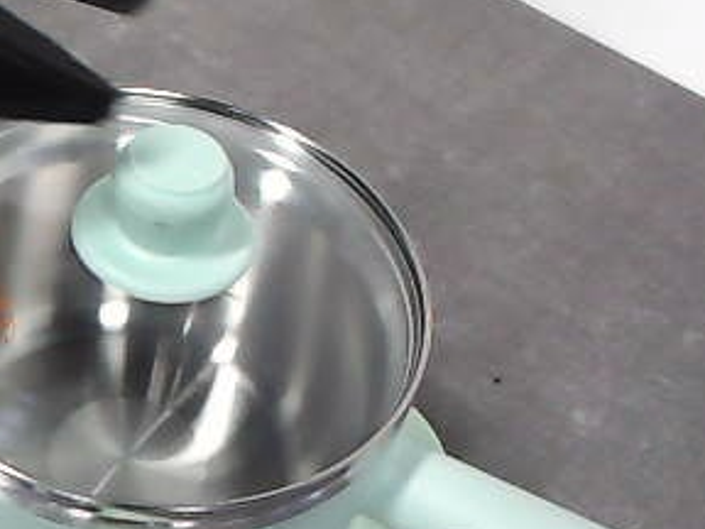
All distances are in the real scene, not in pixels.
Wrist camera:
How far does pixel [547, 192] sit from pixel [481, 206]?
4.3 centimetres
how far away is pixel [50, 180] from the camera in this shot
34.0 centimetres
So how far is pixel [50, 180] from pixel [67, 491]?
12.3 centimetres
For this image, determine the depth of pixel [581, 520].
31.0 centimetres
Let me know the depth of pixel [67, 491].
25.1 centimetres
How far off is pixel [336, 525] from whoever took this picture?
30.9 centimetres
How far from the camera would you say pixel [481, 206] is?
58.6 centimetres
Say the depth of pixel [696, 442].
50.7 centimetres
